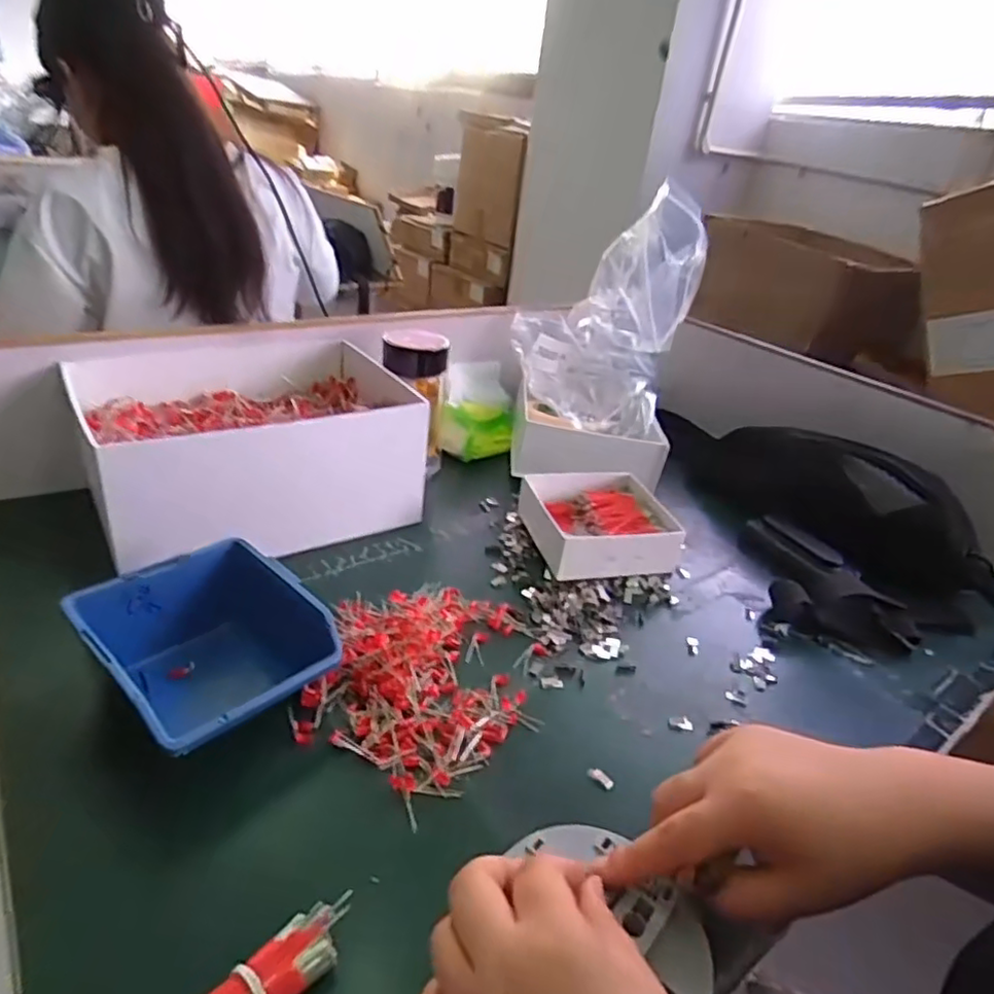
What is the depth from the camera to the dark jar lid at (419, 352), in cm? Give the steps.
Edges: (382, 355), (448, 355)
Real size across the line of sight ~ 6.6 cm
Apparent size = 448 - 382 = 66 px
Focal length ~ 650 px
Distance from the camera = focal length * real size / apparent size = 650 * 6.6 / 66 = 65.0 cm
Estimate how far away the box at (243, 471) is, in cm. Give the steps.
Edges: (84, 469), (428, 432)
Real size across the line of sight ~ 30.7 cm
Apparent size = sqrt((428 - 84)**2 + (469 - 432)**2) = 346 px
Distance from the camera = focal length * real size / apparent size = 650 * 30.7 / 346 = 57.7 cm
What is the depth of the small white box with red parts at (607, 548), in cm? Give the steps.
Edges: (526, 529), (677, 521)
Real size across the line of sight ~ 13.7 cm
Apparent size = sqrt((677 - 526)**2 + (529 - 521)**2) = 151 px
Distance from the camera = focal length * real size / apparent size = 650 * 13.7 / 151 = 59.0 cm
